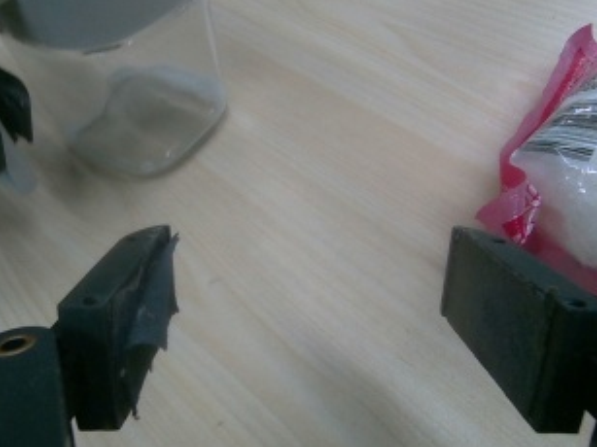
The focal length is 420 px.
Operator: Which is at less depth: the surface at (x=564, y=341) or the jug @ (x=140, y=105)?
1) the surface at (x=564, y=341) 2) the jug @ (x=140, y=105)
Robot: 1
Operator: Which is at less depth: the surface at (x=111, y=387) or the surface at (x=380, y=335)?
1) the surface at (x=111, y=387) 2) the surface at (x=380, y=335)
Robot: 1
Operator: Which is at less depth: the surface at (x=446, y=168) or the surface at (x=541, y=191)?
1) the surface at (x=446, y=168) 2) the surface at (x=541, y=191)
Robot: 2
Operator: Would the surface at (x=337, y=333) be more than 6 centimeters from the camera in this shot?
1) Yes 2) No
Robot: 1
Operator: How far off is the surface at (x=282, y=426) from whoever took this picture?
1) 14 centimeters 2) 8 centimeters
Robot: 1
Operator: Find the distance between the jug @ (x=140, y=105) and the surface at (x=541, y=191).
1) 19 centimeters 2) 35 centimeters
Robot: 1
